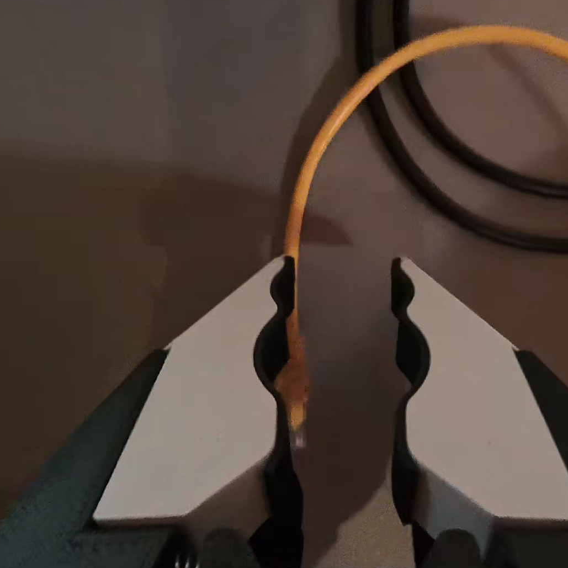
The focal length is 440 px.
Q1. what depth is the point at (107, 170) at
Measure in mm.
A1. 175 millimetres

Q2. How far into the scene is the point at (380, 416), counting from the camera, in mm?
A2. 165 millimetres

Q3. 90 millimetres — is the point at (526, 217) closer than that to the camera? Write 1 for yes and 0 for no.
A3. 0

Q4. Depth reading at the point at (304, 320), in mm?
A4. 168 millimetres

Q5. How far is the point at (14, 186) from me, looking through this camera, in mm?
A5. 178 millimetres

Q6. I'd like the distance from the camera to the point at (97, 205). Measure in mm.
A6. 175 millimetres

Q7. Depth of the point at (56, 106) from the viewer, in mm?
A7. 176 millimetres

